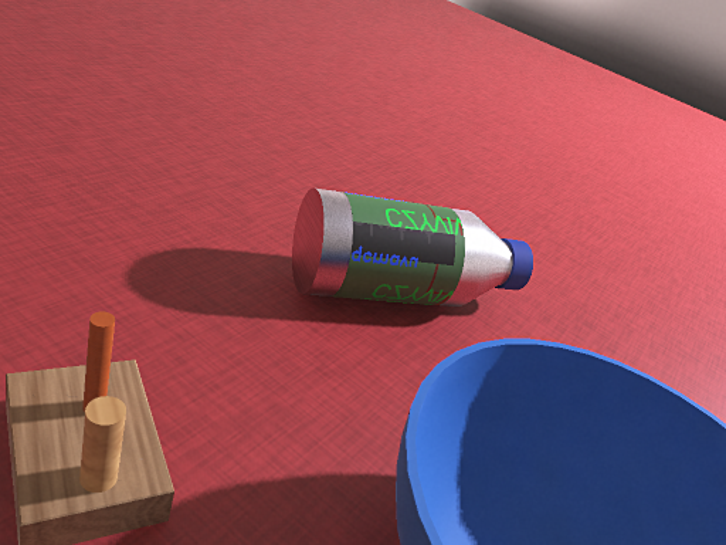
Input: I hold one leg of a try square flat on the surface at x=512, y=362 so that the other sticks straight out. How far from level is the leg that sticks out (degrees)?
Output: 6
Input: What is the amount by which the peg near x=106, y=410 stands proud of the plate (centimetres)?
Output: 3.1
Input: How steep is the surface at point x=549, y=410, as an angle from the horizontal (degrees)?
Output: 62
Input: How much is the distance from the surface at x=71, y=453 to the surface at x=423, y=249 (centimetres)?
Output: 18.8
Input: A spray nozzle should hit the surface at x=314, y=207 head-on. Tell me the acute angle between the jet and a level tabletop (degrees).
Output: 0
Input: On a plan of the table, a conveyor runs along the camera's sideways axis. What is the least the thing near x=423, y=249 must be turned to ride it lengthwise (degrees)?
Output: 15
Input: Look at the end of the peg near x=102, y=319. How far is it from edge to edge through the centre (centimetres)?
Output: 0.7
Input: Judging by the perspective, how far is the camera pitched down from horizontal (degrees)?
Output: 32
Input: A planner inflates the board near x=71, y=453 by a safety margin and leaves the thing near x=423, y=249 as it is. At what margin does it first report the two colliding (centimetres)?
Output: 9.8
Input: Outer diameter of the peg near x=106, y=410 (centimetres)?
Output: 1.1
